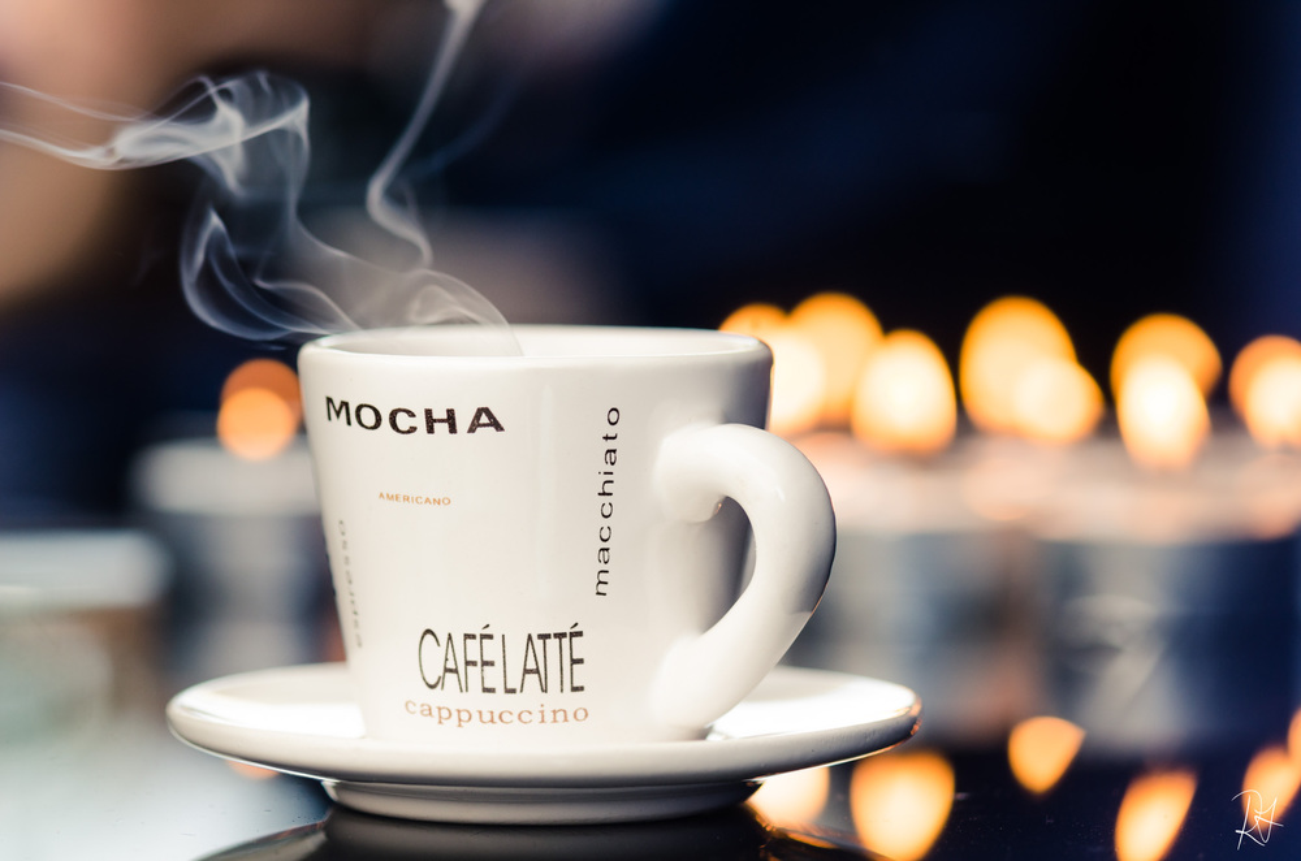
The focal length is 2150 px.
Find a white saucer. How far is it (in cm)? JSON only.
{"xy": [541, 778], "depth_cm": 37.7}
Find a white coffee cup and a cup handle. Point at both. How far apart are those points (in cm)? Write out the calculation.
White coffee cup: at (557, 529), depth ≈ 40.7 cm
Cup handle: at (776, 562), depth ≈ 39.7 cm
Difference across the image ≈ 4.1 cm
Depth difference = 40.7 - 39.7 = 1.0 cm
Straight-line distance = sqrt(difference across the image^2 + depth difference^2) = sqrt(4.1^2 + 1.0^2) = 4.2 cm
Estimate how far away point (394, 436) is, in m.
0.410
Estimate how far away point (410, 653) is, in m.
0.414
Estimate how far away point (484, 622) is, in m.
0.407
